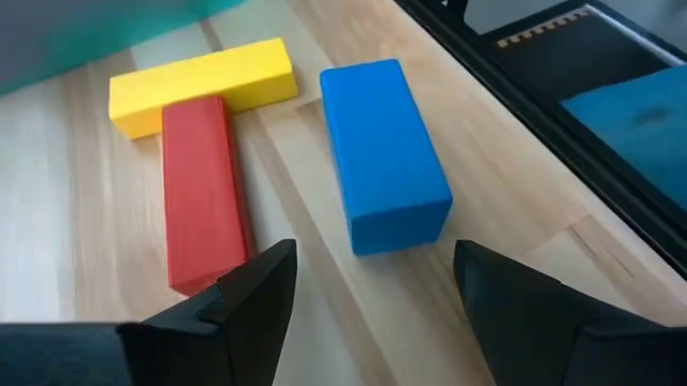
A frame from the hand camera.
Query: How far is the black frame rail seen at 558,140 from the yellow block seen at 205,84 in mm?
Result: Estimated: 146 mm.
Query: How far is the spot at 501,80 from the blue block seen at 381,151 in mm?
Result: Estimated: 91 mm.
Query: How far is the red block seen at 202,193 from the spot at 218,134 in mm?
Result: Estimated: 26 mm.
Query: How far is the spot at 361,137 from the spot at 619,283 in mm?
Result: Estimated: 95 mm.
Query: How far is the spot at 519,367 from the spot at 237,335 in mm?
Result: Estimated: 60 mm.
